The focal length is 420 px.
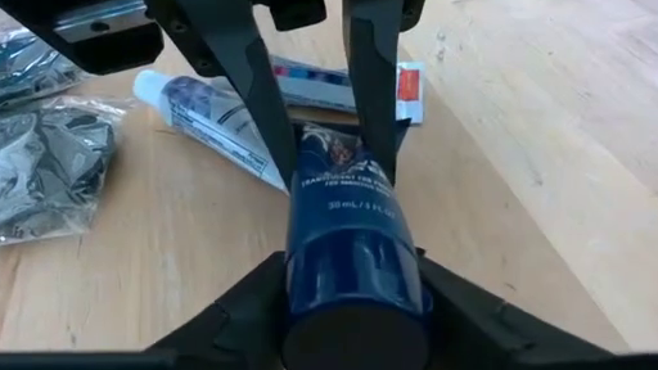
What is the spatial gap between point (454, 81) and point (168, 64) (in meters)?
0.158

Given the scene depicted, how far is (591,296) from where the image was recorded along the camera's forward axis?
0.133m

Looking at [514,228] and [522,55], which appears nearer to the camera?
[514,228]

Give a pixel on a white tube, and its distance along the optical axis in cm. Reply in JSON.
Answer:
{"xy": [210, 111], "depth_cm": 17.5}

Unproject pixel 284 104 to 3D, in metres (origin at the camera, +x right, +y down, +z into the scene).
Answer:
(-0.013, -0.024, 0.124)

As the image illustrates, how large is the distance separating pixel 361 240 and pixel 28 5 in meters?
0.125

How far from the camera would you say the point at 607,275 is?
13.8cm

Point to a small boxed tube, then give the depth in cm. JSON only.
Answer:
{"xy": [338, 85], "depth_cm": 20.1}

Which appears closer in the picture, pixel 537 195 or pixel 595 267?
pixel 595 267

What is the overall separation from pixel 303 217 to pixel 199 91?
0.112m

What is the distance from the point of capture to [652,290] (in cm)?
13.4

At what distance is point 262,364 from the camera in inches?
2.65

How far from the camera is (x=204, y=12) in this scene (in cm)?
11.9

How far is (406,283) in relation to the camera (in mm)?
77

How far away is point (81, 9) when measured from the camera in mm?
136

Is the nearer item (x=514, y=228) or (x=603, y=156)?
(x=514, y=228)

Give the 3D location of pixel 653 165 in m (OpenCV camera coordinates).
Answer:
(0.126, -0.008, 0.170)

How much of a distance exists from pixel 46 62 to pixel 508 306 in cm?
25.5

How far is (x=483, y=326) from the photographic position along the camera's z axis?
66 millimetres
